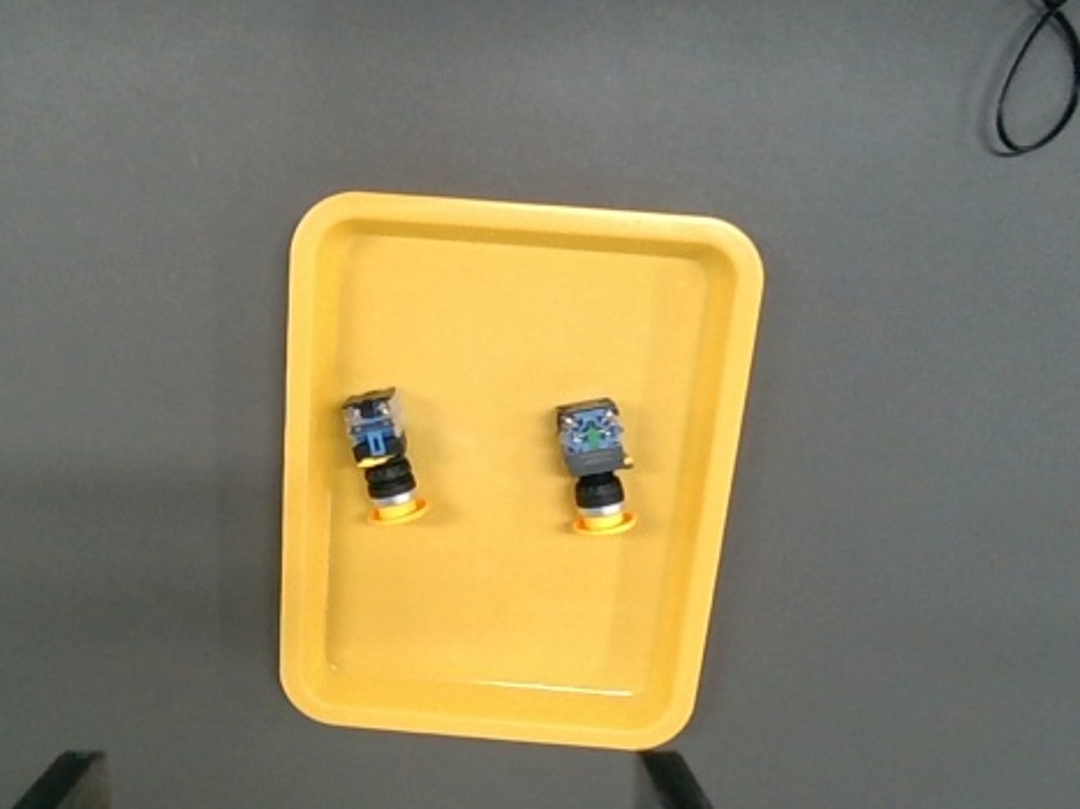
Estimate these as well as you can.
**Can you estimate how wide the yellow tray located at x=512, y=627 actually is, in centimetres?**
26.4 centimetres or so.

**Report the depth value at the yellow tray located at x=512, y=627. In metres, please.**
About 0.585 metres.

